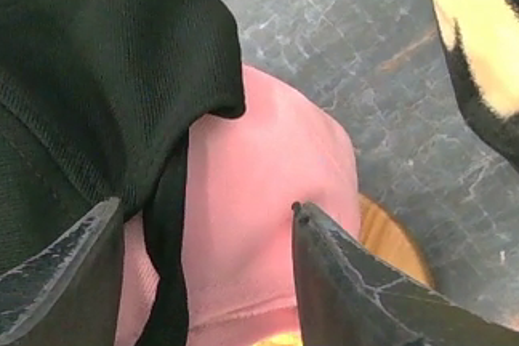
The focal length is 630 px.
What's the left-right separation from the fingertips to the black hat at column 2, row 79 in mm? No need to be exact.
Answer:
Laterally, the black hat at column 2, row 79 lies away from the gripper tips by 51 millimeters left.
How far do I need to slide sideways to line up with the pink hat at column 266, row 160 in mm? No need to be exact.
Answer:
The lateral shift required before the jaws line up with the pink hat at column 266, row 160 is 17 millimeters right.
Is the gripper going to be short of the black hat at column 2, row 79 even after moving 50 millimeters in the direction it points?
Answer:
No.
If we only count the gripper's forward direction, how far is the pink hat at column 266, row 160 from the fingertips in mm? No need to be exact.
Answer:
The pink hat at column 266, row 160 lies ahead of the gripper tips, along the gripper axis, by 28 millimeters.
